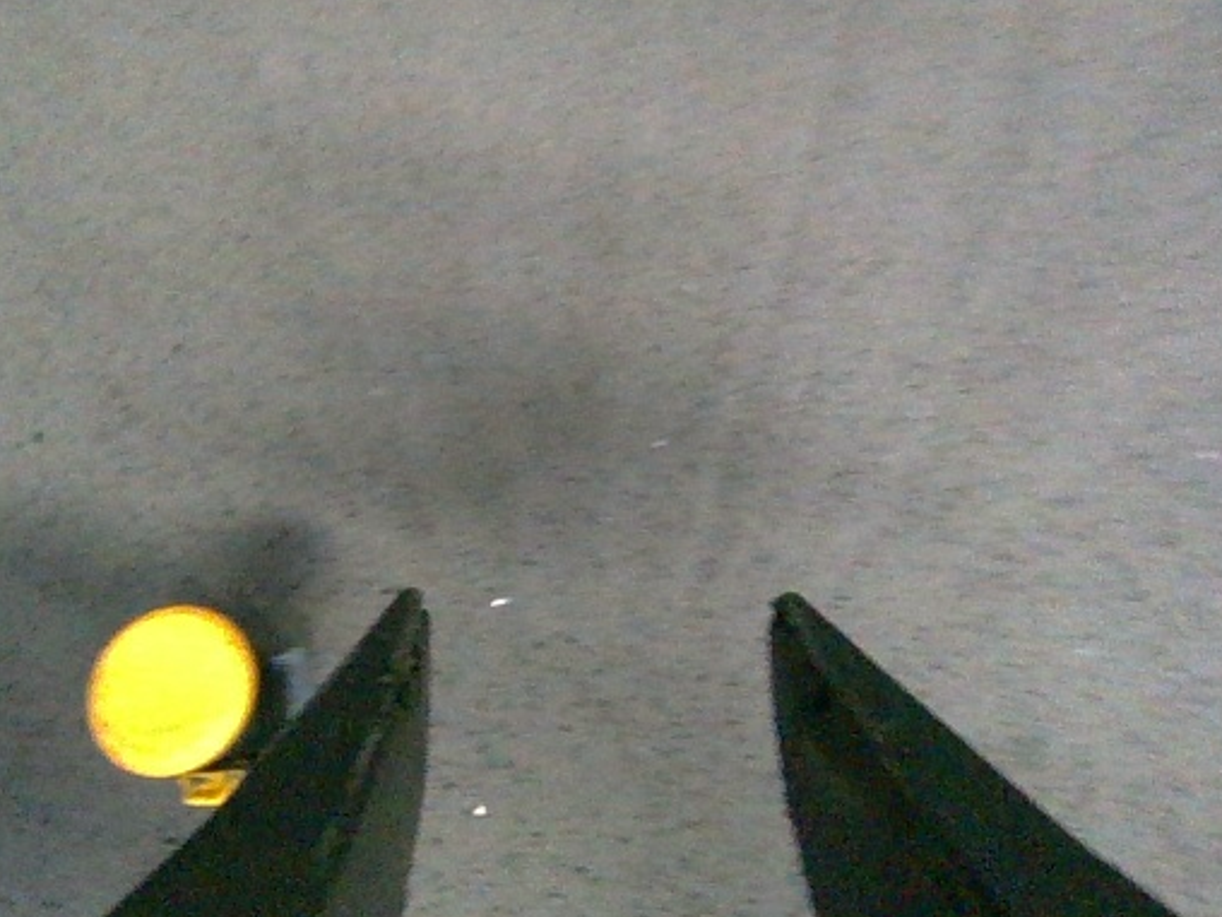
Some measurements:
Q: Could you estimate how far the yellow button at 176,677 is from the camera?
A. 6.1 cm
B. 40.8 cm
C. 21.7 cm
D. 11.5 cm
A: C
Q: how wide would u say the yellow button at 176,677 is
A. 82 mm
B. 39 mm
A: B
